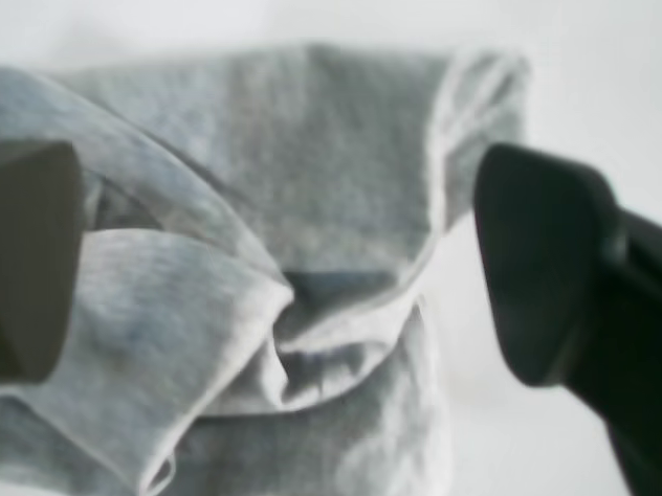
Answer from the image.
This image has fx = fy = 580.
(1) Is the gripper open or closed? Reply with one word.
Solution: Open
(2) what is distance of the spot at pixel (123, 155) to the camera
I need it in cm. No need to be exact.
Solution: 22 cm
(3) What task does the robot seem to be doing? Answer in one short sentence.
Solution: It seems to be handling or folding a piece of cloth.
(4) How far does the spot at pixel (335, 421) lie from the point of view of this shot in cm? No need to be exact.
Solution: 22 cm
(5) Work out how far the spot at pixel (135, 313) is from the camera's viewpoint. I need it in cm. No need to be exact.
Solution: 21 cm
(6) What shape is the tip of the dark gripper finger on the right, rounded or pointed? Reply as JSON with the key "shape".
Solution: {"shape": "rounded"}
